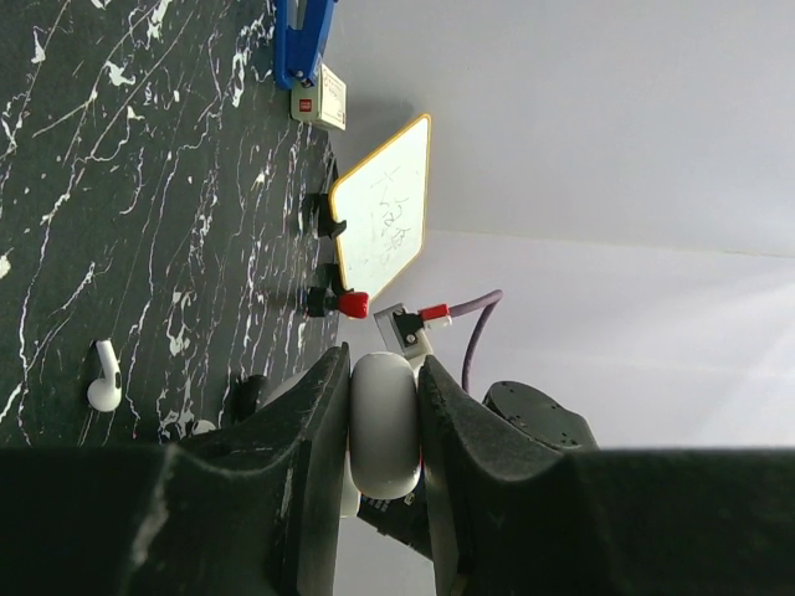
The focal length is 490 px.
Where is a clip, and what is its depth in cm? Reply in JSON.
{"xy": [306, 37], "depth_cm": 44.4}
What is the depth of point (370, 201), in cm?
68.4
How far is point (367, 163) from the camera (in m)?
0.63
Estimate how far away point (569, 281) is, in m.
0.92
